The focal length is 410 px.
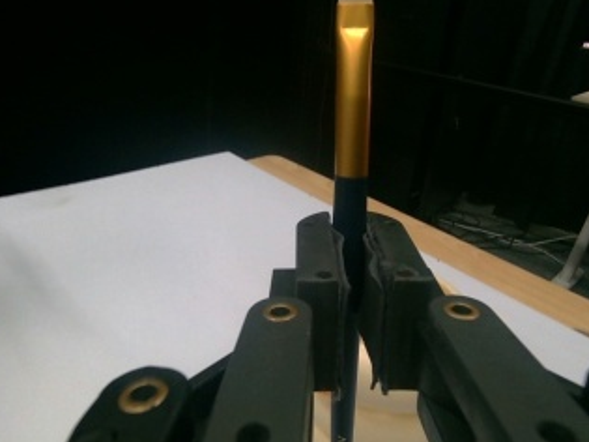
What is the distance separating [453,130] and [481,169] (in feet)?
1.927

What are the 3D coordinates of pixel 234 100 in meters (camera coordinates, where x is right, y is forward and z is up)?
(-0.213, 1.465, 0.432)

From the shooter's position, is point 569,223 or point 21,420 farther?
point 569,223

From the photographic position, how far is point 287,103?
1642 millimetres

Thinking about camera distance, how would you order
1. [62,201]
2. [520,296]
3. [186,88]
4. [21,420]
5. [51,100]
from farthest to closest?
[186,88] > [51,100] > [62,201] > [520,296] > [21,420]

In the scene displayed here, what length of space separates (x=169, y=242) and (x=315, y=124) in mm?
1256

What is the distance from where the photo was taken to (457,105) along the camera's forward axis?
147.3 centimetres

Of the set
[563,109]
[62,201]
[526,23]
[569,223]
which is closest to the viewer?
[62,201]

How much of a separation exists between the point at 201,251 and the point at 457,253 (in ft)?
0.993

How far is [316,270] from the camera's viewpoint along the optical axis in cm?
8.0

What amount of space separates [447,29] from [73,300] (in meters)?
1.480

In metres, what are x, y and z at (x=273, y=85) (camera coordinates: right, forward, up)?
(-0.077, 1.560, 0.520)

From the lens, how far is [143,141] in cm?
128.4

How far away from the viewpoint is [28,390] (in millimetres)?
270

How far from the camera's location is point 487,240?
1865 millimetres

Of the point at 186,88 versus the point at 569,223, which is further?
the point at 569,223

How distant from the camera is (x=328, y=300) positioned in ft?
0.253

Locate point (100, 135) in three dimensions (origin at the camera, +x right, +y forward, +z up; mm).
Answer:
(-553, 1178, 243)

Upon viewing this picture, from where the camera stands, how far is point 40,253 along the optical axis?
400 mm

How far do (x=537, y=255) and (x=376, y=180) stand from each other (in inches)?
32.48

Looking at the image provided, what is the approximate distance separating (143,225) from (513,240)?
6.086ft

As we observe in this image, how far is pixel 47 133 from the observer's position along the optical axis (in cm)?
107.6
